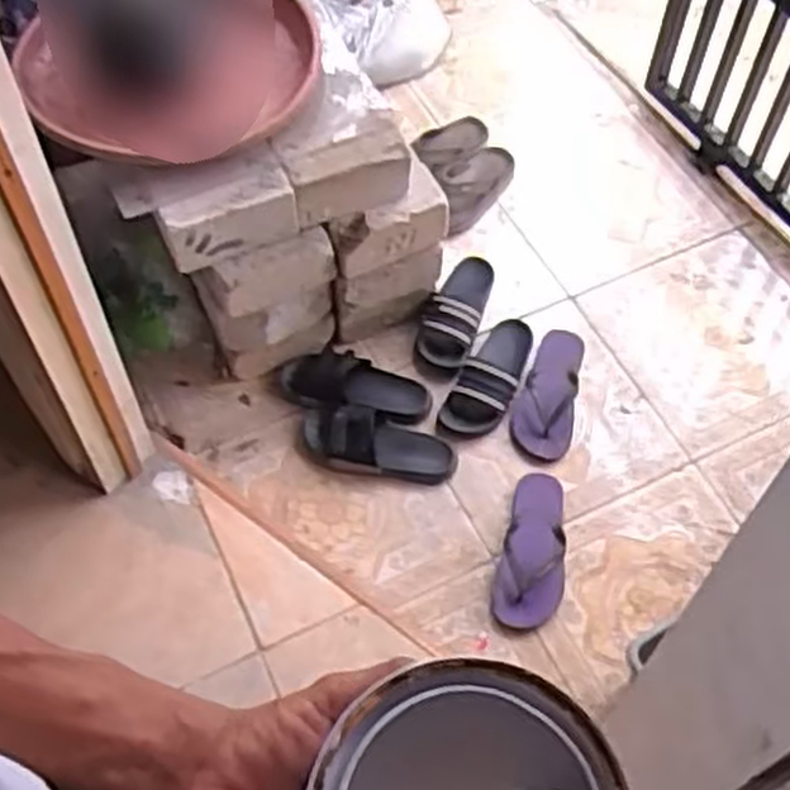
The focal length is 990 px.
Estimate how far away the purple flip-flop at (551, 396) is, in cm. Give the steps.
Edge pixels: (554, 329), (535, 461)
Physical size: about 23.6 cm
Apparent size = sqrt((554 - 535)^2 + (461 - 329)^2) = 133 px
Depth = focal length * physical size / apparent size = 990 * 23.6 / 133 = 175.7 cm
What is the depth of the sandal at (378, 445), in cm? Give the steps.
Edge pixels: (300, 431), (456, 455)
Physical size: about 26.6 cm
Apparent size = sqrt((456 - 300)^2 + (455 - 431)^2) = 158 px
Depth = focal length * physical size / apparent size = 990 * 26.6 / 158 = 166.7 cm
